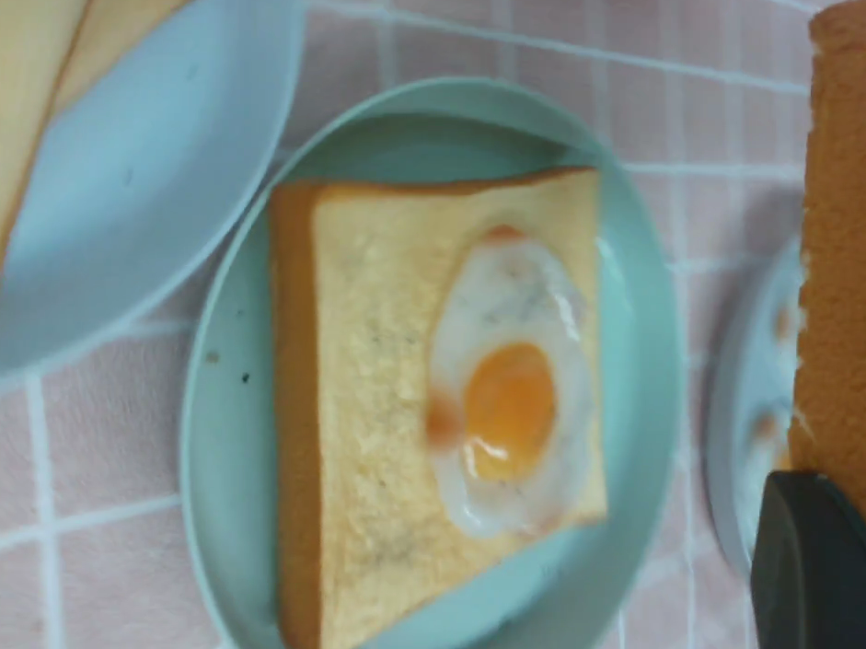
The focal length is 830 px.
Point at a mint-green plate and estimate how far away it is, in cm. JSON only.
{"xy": [218, 428], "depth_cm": 19.4}
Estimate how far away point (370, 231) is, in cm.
19.0
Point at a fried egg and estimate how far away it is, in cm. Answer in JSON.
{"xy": [503, 392], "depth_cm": 22.3}
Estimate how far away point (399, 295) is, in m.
0.20
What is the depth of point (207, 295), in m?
0.18
